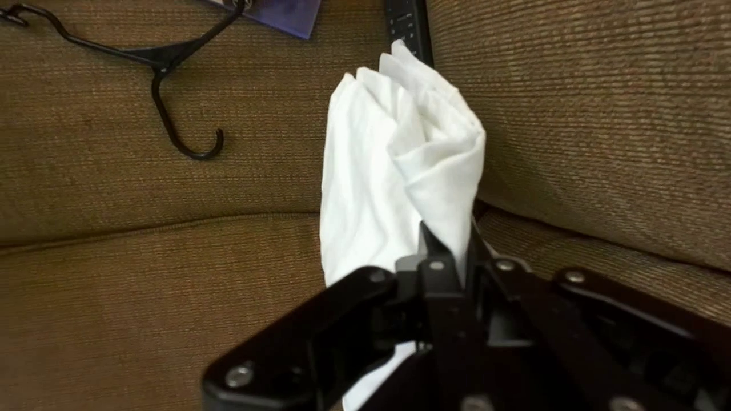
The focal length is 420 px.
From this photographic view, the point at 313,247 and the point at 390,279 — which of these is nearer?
the point at 390,279

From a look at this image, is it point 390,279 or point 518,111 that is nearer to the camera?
point 390,279

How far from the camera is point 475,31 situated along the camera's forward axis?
297mm

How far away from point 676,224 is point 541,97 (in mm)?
105

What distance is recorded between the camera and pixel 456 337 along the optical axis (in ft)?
0.29

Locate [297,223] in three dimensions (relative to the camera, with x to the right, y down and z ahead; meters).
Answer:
(-0.078, 0.018, 0.465)

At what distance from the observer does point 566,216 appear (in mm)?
307

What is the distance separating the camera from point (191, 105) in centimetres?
42.6

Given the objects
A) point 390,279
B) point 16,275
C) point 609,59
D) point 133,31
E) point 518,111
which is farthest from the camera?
point 16,275

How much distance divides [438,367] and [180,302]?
46.4 centimetres

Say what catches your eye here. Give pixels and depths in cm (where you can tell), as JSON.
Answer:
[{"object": "towel", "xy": [368, 194]}, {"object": "seat", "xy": [160, 297], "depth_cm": 47.2}]

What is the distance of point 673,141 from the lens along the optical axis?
20.8 cm

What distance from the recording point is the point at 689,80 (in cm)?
19.0

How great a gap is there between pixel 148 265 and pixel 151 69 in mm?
209

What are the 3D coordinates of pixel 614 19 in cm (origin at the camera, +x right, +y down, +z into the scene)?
(12.3, -9.4, 20.9)

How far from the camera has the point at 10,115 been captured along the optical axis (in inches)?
16.51

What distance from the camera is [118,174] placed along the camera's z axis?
440mm

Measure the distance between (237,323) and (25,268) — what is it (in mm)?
237
